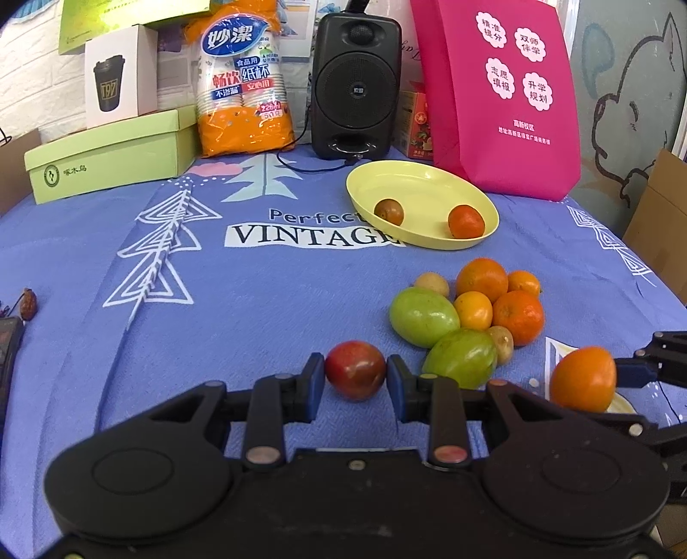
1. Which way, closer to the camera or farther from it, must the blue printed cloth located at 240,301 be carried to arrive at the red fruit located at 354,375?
Closer
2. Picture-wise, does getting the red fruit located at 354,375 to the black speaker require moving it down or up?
Up
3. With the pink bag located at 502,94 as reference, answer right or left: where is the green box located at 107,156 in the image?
Left
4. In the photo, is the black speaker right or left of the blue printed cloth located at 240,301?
Right
